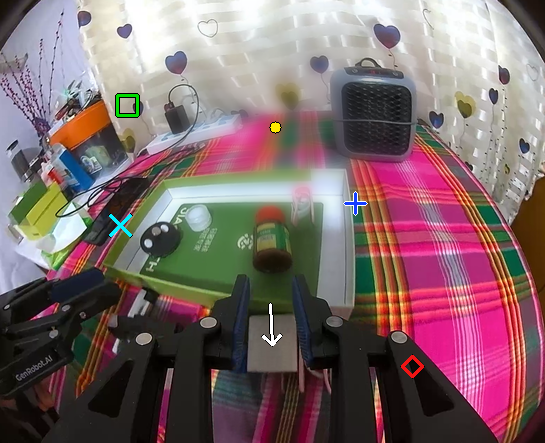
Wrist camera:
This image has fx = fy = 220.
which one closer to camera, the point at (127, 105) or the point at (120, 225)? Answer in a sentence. Comparing how far the point at (127, 105) and the point at (120, 225) are from the camera, the nearer is the point at (120, 225).
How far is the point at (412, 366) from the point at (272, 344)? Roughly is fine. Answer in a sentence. The real-world distance between the point at (412, 366) and the point at (272, 344) is approximately 9 centimeters.
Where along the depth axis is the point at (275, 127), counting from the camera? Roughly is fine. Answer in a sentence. The distance from the camera to the point at (275, 127) is 43 centimeters.
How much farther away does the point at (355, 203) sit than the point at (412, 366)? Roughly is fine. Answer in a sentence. The distance from the camera to the point at (355, 203) exceeds that to the point at (412, 366) by 17 centimeters.
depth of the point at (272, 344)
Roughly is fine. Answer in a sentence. In camera coordinates, the point at (272, 344) has a depth of 12 centimeters.
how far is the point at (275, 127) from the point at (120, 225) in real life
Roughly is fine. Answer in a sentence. The Euclidean distance from the point at (120, 225) to the point at (275, 127) measures 35 centimeters.
